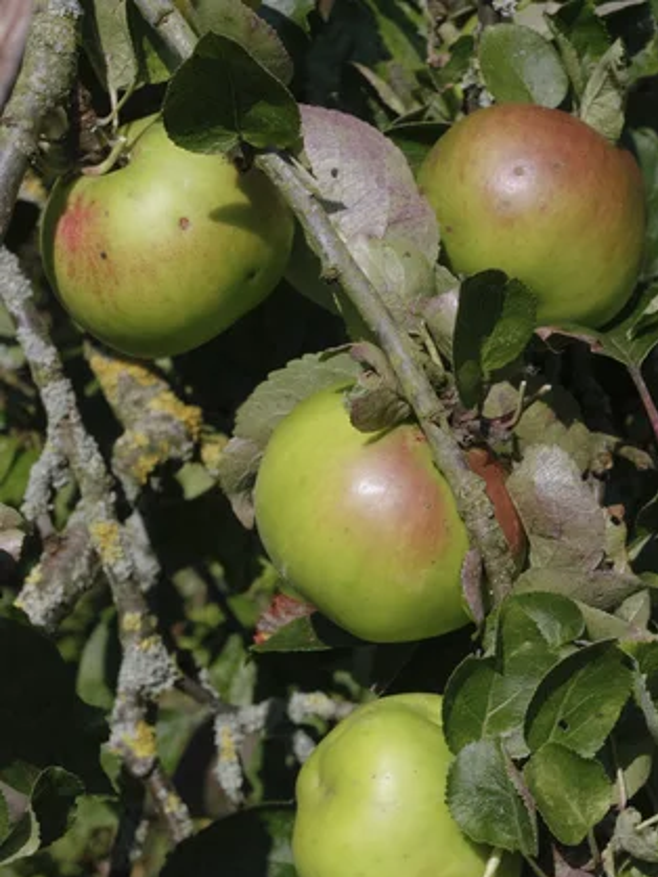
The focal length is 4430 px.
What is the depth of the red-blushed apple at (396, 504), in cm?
114.0
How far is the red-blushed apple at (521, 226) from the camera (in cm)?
118.6
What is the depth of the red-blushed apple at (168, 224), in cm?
118.0
